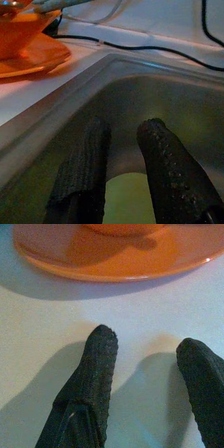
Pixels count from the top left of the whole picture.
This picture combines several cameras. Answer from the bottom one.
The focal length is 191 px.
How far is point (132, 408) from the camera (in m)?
0.094
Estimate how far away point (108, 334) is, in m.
0.101
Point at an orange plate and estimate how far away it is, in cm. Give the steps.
Pixel: (129, 256)
Endpoints: (19, 253), (222, 253)
Size in pixels = 222 - 19 = 203 px
Actual size ≈ 15.6 cm
Depth = focal length × actual size / size in pixels = 191 × 15.6 / 203 = 14.7 cm
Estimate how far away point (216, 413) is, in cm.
6.5
